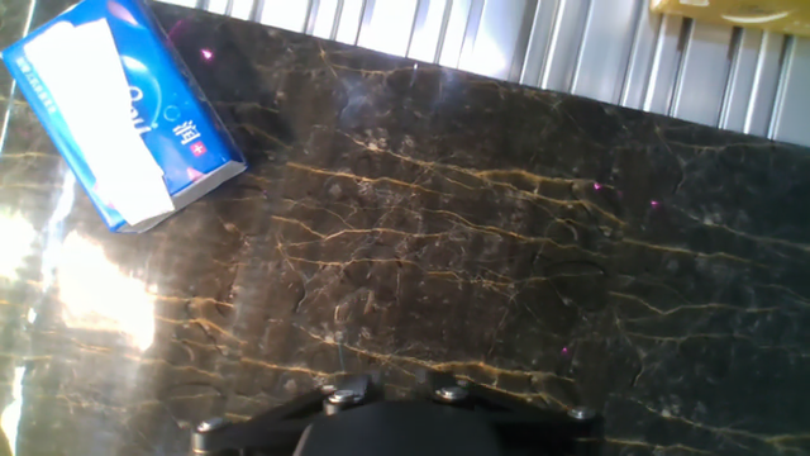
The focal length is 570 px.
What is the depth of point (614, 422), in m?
0.425
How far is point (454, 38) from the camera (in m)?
0.430
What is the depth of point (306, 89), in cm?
42.3
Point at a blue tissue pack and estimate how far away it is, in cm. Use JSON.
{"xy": [179, 126], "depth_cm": 37.3}
